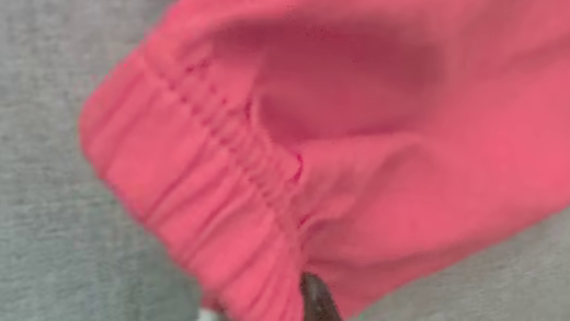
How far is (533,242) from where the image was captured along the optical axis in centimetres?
20.6

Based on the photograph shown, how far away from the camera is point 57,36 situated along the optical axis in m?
0.111

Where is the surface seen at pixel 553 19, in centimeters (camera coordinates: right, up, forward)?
(9.7, 5.0, 20.3)

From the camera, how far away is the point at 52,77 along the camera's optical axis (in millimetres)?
110

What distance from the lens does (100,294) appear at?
0.357 ft

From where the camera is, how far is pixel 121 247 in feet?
0.370

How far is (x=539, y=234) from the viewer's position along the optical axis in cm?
20.9

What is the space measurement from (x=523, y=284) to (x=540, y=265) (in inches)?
0.56

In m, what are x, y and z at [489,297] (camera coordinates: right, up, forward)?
(0.074, -0.050, 0.189)

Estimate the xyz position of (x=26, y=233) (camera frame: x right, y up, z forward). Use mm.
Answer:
(-50, -14, 103)

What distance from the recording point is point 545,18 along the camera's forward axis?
0.660 ft

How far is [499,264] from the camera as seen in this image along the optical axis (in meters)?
0.193

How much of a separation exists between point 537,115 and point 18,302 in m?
0.182

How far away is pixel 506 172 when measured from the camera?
0.183 meters
